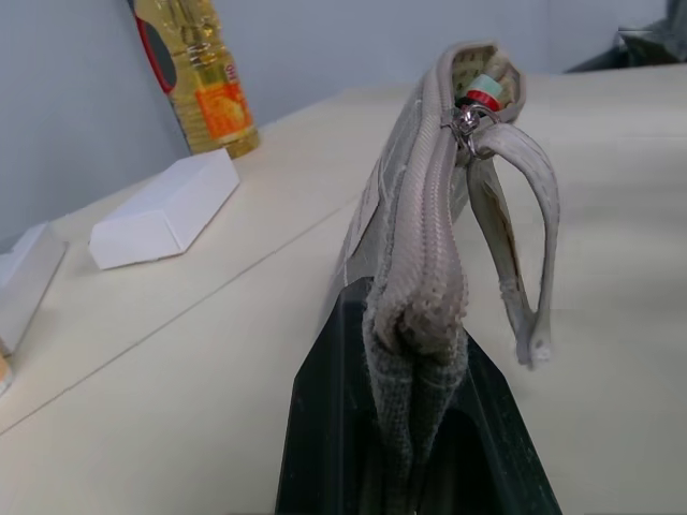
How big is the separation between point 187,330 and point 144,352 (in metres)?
0.026

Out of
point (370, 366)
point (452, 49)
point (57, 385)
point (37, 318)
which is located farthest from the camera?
point (37, 318)

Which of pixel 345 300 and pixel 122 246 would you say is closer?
pixel 345 300

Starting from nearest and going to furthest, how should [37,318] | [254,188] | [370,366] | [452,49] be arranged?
[370,366], [452,49], [37,318], [254,188]

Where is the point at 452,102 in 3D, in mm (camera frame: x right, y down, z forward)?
(26, -37, 102)

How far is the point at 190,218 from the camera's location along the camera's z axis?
0.362m

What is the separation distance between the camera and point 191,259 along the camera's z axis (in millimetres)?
336

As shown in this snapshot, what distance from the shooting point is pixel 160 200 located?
1.135 feet

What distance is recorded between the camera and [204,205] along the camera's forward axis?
0.388 meters

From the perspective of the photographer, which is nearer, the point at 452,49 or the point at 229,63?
the point at 452,49

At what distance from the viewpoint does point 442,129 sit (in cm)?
9.3

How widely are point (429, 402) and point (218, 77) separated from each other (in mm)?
546

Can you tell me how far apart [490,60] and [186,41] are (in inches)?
19.55

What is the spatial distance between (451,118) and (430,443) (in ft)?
0.229

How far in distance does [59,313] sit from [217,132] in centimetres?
31.3

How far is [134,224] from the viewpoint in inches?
13.05

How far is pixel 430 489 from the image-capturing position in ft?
0.200

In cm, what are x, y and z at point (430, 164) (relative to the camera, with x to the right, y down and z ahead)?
(1.7, -1.8, 8.2)

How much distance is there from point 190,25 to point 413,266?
0.569m

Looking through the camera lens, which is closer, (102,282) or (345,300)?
(345,300)

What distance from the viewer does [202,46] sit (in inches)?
20.15

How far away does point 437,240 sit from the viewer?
0.066m

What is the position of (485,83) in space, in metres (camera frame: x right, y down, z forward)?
(0.041, -0.050, 0.121)
